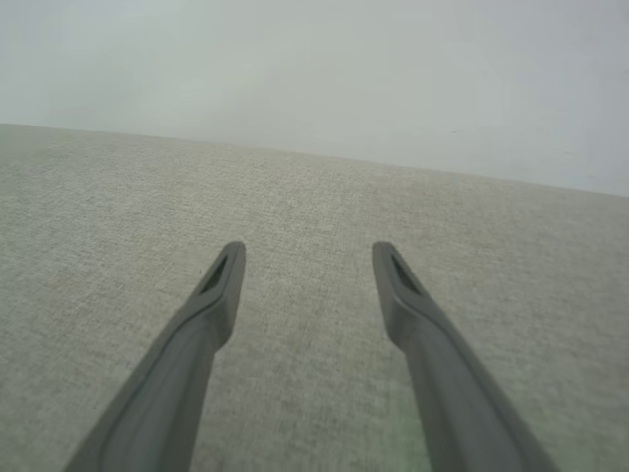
Input: I want to know how far the pale wall @ (306, 66) is from the spot at (584, 305). Give it in cm.
Output: ~41.4 centimeters
Input: Between the spot at (455, 336) and the pale wall @ (306, 66), which is further from where the shot was taken?
Output: the pale wall @ (306, 66)
Input: How far is it from the spot at (38, 312) over to the spot at (177, 204)? Give it in cm.
Output: ~9.2 centimeters
Input: Now find how far the spot at (455, 336) is from the spot at (554, 288). Give it in cm.
Output: ~10.4 centimeters
Input: distance camera the spot at (554, 288)
Give it in cm.
Output: ~14.3 centimeters
